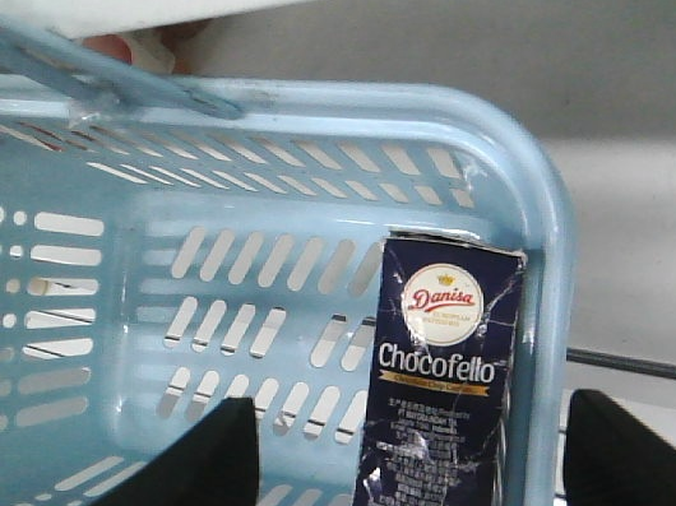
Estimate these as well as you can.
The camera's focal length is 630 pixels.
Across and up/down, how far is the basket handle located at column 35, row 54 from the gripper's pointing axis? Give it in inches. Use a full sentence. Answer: Aligning the claw with the basket handle located at column 35, row 54 in the gripper frame takes 4.2 inches left and 2.7 inches up.
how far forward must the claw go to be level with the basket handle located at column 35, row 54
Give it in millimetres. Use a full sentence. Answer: Along the gripper's pointing direction, the basket handle located at column 35, row 54 lies ahead of the fingertips by 93 millimetres.
